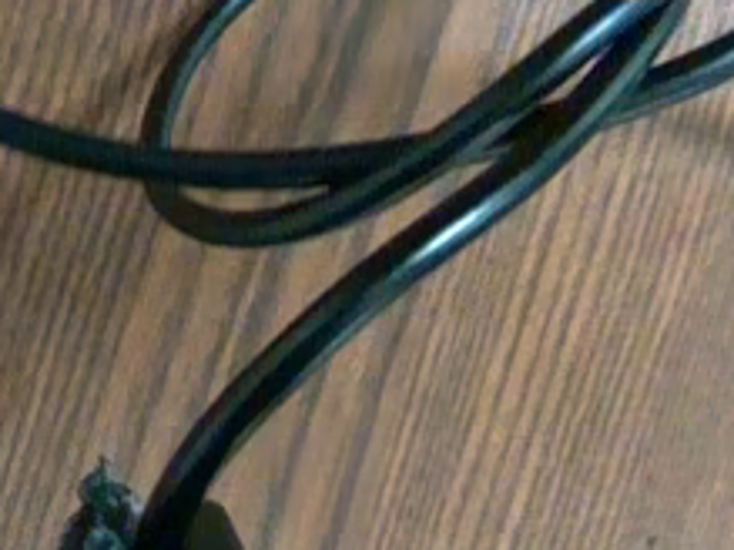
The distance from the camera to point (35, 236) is 138 millimetres.
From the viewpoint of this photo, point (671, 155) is 159 millimetres away.
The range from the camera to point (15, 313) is 139 millimetres.
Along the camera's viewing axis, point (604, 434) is 164 millimetres out.
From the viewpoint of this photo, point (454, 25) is 148 millimetres away.
